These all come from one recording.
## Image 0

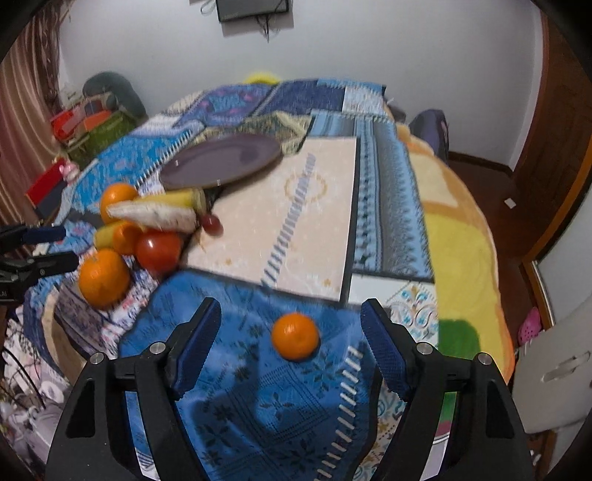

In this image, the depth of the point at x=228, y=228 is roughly 24 cm.
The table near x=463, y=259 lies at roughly 20 cm from the camera.
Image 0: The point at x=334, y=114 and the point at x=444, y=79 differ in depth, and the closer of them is the point at x=334, y=114.
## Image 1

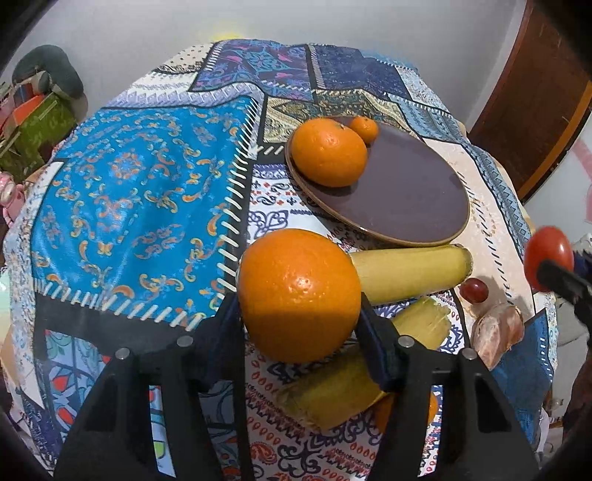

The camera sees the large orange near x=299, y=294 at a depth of 9 cm.
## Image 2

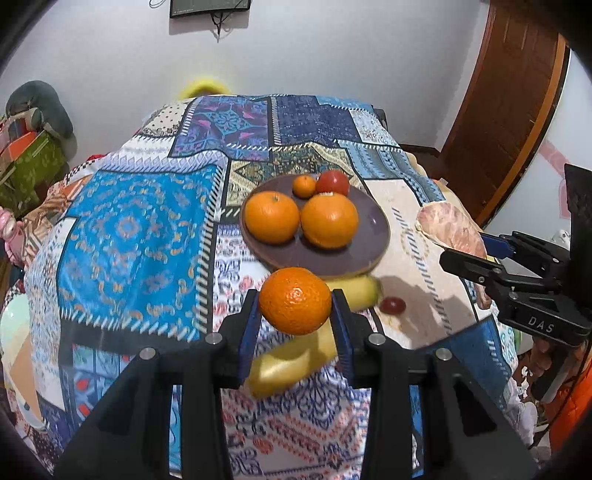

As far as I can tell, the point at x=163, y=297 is 21 cm from the camera.
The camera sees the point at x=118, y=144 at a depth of 98 cm.
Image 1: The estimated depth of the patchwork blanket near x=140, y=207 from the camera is 14 cm.
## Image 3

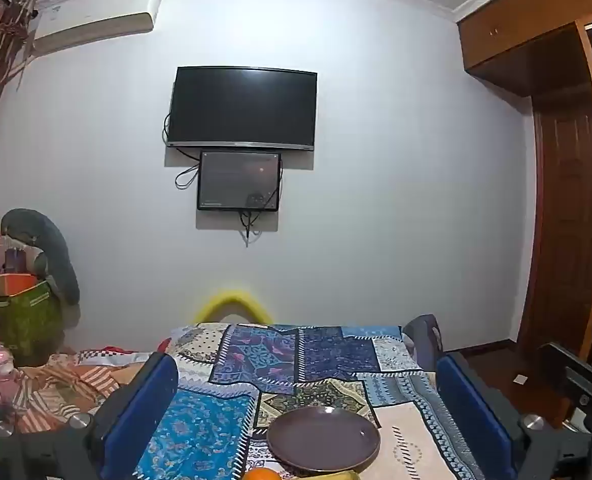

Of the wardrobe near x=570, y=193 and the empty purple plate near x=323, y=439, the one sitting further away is the wardrobe.
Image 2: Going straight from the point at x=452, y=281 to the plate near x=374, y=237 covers 14 cm.
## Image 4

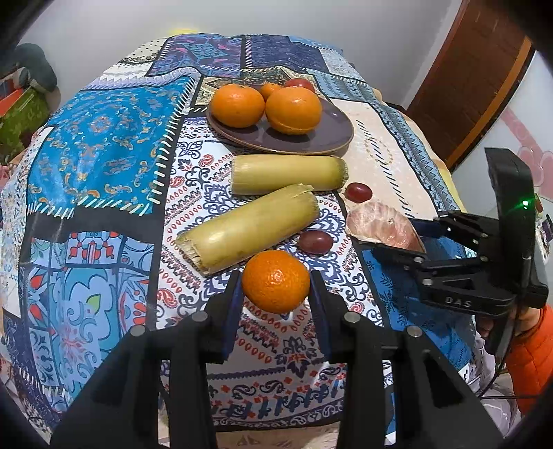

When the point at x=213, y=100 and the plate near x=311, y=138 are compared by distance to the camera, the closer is the point at x=213, y=100.
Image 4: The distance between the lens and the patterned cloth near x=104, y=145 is 17 cm.
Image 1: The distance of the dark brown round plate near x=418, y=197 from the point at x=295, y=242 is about 17 cm.
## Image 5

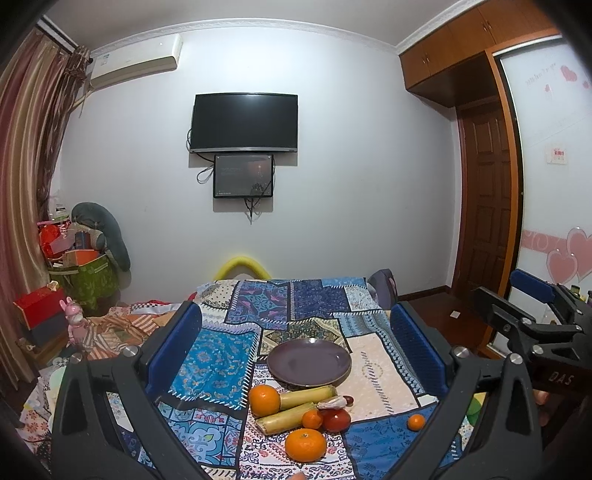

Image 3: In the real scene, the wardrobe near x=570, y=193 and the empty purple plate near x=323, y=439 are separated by 216 cm, point to point.
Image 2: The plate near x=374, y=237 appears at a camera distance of 28 cm.
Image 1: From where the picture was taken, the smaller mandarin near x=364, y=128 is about 23 cm away.
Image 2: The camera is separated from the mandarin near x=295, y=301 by 10 cm.
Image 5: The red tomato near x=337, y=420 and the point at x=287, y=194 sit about 142 cm from each other.
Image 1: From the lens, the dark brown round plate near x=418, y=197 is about 20 cm away.
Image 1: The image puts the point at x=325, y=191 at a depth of 18 cm.
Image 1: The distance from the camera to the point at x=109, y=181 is 14 cm.
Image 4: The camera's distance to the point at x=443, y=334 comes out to 13 cm.
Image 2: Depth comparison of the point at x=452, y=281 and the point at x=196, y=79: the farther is the point at x=196, y=79.
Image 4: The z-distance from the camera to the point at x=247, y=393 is 10 cm.
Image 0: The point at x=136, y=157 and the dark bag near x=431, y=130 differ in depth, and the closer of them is the point at x=136, y=157.
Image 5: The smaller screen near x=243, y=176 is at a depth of 141 cm.
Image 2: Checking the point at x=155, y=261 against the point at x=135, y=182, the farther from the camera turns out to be the point at x=135, y=182.
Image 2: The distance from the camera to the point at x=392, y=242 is 30 cm.
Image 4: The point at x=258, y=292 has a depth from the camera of 10 cm.
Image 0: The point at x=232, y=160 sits 33 cm from the camera.
